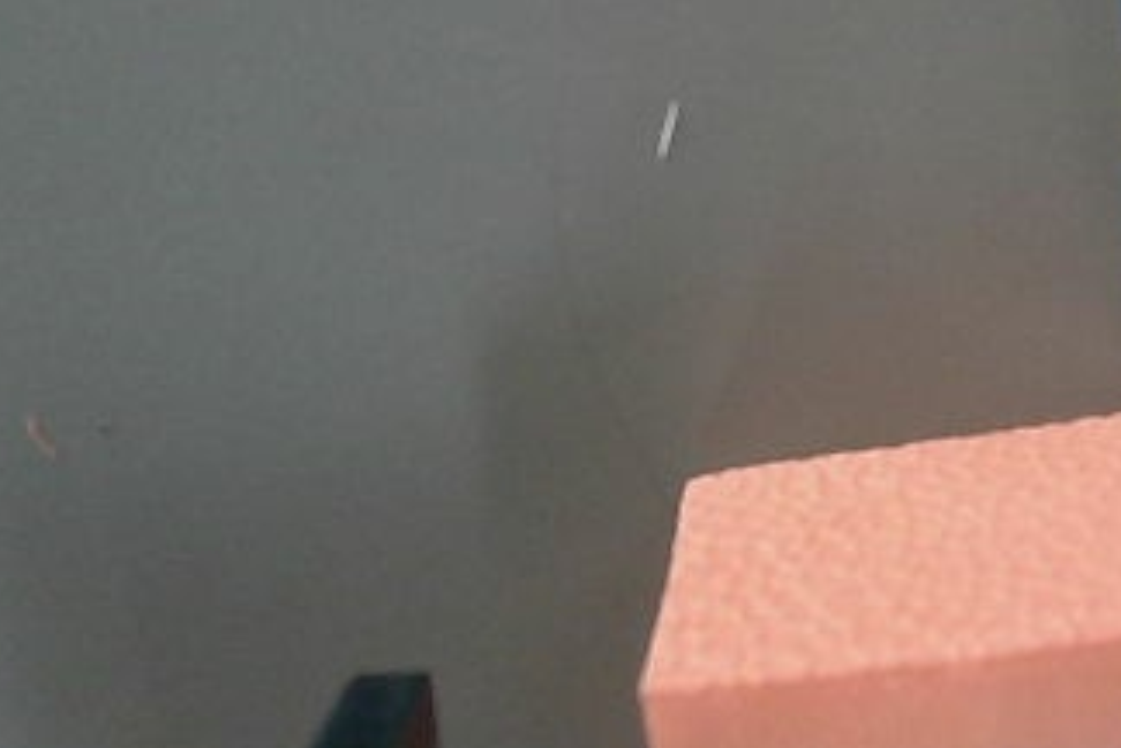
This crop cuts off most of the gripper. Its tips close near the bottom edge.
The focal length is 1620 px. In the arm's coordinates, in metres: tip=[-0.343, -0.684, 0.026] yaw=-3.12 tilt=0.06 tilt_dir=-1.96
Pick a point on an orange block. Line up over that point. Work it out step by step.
Orange block: pixel (1039, 735)
Going straight down, the gripper lands at: (919, 717)
Offset right in the image: about 0.006 m
Offset up in the image: about 0.014 m
Image right, in the arm's axes = (cos(yaw), sin(yaw)) = (cos(-3.12), sin(-3.12)) = (-1.000, -0.022)
Image up, in the arm's axes = (-sin(yaw), cos(yaw)) = (0.022, -1.000)
Move = offset right * image right + offset up * image up = 0.006 * (-1.000, -0.022) + 0.014 * (0.022, -1.000) = (-0.006, -0.014) m
Target = tip + move = (-0.343, -0.684) + (-0.006, -0.014) = (-0.349, -0.698) m
Distance to move = sqrt((-0.006)^2 + (-0.014)^2) = 0.015 m
Lined up to begin with (within 0.02 m)? 0.015 < 0.02, so yes
